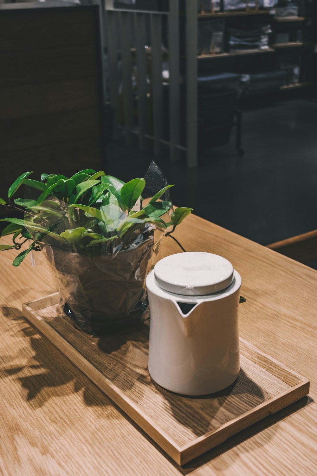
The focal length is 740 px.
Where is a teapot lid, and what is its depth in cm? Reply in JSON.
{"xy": [194, 273], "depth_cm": 79.6}
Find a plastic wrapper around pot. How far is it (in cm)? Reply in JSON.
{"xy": [106, 268], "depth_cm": 88.2}
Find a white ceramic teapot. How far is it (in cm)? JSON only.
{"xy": [194, 323], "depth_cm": 77.4}
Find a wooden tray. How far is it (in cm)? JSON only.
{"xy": [158, 402], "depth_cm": 81.9}
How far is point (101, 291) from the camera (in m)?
0.908
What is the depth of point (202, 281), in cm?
77.7
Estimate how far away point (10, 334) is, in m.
0.995
